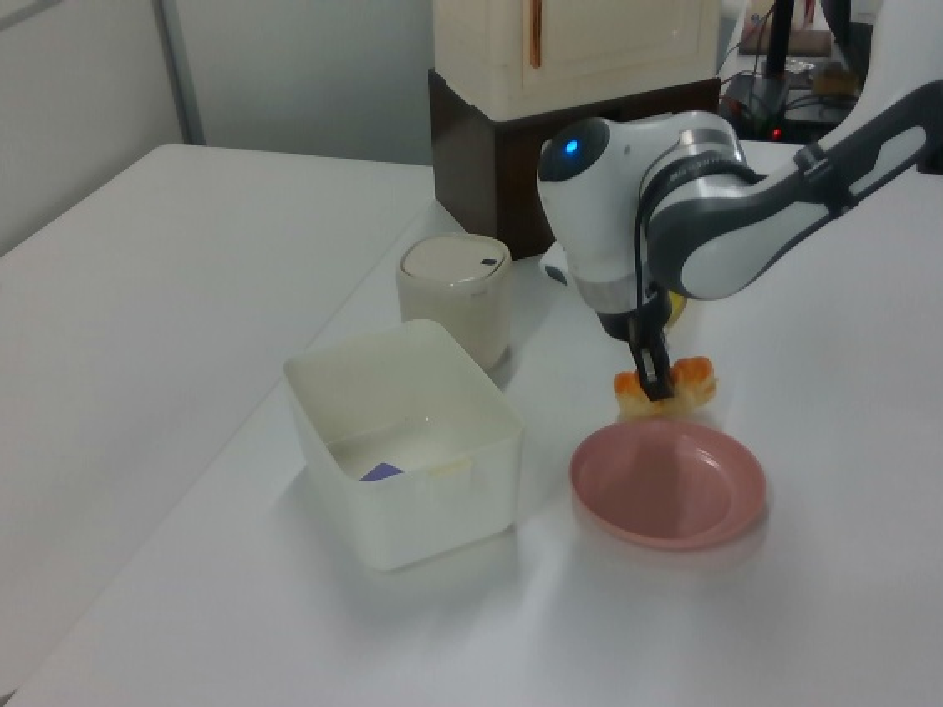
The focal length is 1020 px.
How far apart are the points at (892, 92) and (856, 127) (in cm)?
3.4
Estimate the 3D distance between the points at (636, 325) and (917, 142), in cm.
31.0
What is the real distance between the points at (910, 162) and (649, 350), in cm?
31.7
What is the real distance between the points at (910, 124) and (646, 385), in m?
0.365
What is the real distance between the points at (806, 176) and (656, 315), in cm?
24.7
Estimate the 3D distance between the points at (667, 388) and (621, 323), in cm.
14.4
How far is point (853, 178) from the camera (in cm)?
79.3
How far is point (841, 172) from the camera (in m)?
0.789
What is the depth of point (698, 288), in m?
0.846
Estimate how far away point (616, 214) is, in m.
0.897
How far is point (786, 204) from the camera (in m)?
0.803
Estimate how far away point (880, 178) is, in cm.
79.9
